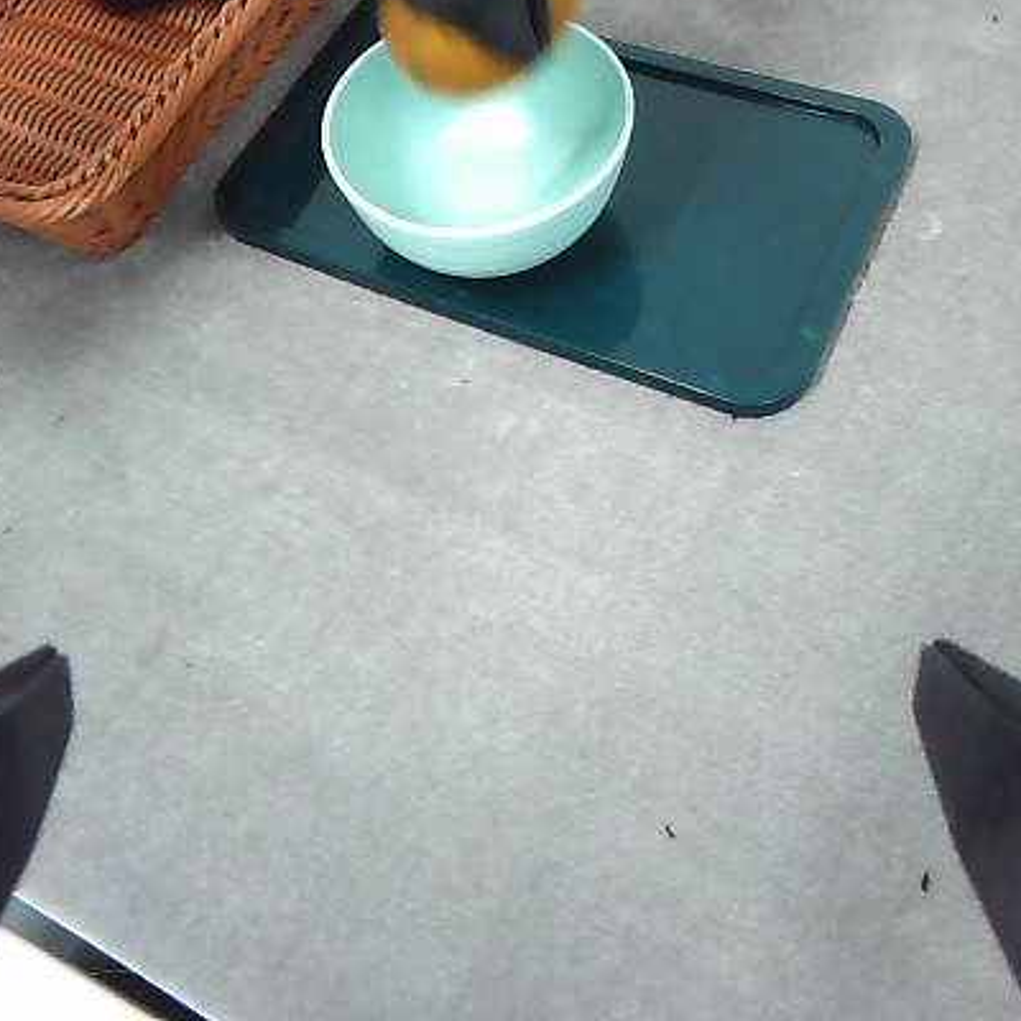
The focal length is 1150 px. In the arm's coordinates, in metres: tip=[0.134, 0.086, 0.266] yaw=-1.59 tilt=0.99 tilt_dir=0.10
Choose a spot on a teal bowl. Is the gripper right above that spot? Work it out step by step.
Teal bowl: at (481, 185)
Spot straight below the gripper: (638, 1010)
Offset right in the image ≈ -0.046 m
Offset up in the image ≈ 0.306 m
Image right, in the arm's axes = (cos(yaw), sin(yaw)) = (cos(-1.59), sin(-1.59)) = (-0.019, -1.000)
Image up, in the arm's axes = (-sin(yaw), cos(yaw)) = (1.000, -0.019)
Move = offset right · image right + offset up · image up = -0.046 · (-0.019, -1.000) + 0.306 · (1.000, -0.019) = (0.307, 0.040) m
New position = tip + move = (0.134, 0.086) + (0.307, 0.040) = (0.441, 0.126) m
Length of the move = √(0.307² + 0.040²) = 0.310 m
Lined up (within 0.02 m)? 0.310 ≥ 0.02, so no
